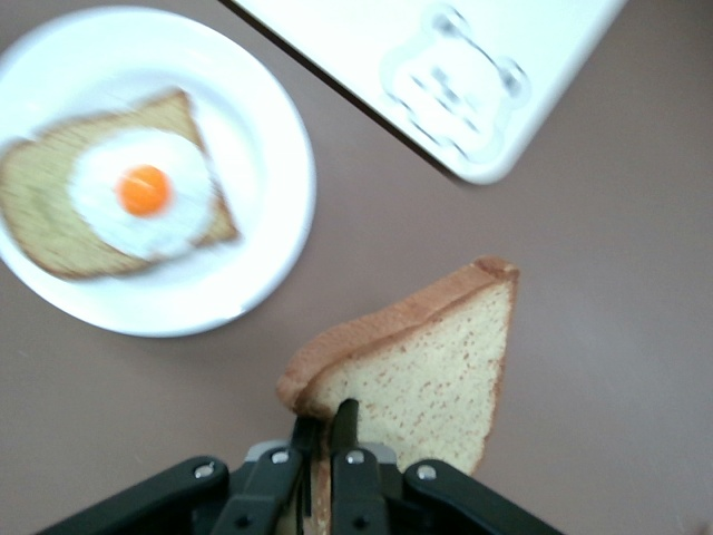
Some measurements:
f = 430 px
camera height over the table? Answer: ~36.3 centimeters
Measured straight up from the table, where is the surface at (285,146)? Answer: ~2.8 centimeters
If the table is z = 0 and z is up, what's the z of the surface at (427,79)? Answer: ~0.0 centimeters
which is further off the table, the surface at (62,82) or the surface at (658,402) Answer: The surface at (62,82)
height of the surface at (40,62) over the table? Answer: ~3.2 centimeters
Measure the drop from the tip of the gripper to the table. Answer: ~20.7 centimeters
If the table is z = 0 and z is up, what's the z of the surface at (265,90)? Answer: ~3.0 centimeters
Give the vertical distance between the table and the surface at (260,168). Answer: ~1.7 centimeters
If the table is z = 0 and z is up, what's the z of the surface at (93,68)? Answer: ~2.7 centimeters
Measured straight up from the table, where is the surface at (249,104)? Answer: ~2.5 centimeters
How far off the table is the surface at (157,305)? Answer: ~2.4 centimeters
